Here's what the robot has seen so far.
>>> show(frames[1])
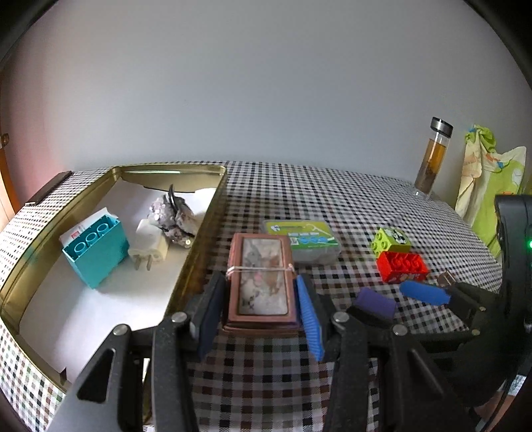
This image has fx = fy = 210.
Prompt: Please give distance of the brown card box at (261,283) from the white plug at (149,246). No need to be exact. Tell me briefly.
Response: Roughly 12 centimeters in a straight line.

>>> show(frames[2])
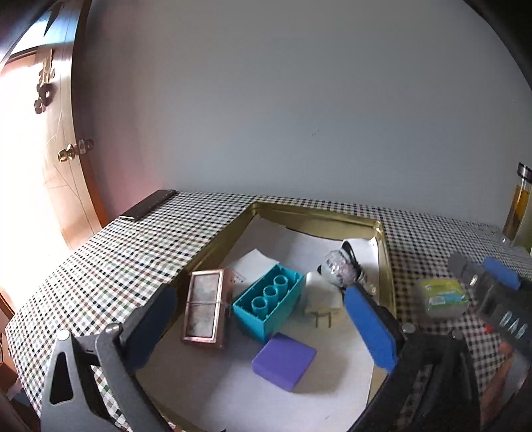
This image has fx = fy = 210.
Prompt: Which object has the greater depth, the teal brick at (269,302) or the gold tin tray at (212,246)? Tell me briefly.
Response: My answer is the gold tin tray.

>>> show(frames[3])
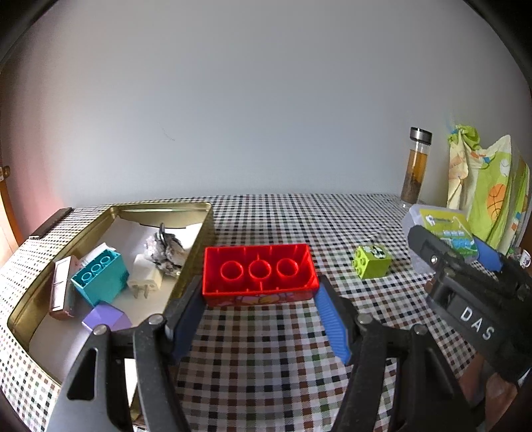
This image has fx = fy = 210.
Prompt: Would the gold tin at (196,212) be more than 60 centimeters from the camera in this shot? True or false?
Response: false

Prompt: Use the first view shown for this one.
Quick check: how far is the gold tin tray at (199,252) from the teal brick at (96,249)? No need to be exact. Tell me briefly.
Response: I'd say 10 centimeters.

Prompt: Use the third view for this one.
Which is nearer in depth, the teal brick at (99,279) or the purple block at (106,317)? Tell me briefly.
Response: The purple block sits closer.

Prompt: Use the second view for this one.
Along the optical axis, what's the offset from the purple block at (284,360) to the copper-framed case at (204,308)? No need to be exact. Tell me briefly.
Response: Around 3 centimeters, I think.

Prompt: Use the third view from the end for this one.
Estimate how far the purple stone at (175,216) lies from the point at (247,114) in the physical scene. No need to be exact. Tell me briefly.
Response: Approximately 30 centimeters.

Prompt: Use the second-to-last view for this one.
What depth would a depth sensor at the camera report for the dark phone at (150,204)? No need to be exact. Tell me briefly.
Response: 44 centimeters, roughly.

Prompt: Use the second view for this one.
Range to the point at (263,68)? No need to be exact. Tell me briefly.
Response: I'd estimate 33 centimeters.

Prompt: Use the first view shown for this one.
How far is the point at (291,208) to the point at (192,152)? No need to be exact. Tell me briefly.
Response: Straight line: 27 centimeters.

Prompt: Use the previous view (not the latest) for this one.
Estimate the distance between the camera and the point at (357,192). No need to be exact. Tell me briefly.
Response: Roughly 40 centimeters from the viewpoint.

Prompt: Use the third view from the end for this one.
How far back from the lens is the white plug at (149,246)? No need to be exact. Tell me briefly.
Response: That's 17 centimeters.

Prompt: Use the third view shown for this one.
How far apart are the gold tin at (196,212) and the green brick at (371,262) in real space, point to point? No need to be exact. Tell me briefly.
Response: They're about 25 centimeters apart.

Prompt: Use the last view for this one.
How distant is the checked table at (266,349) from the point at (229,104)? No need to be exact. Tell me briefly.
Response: 43 centimeters or so.

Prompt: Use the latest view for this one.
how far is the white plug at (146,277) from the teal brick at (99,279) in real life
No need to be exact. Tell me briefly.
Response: 5 centimeters

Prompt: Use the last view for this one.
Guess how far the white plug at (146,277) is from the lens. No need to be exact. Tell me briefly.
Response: About 18 centimeters from the camera.

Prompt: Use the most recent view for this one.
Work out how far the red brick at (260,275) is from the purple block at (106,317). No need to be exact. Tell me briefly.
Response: Estimated: 15 centimeters.

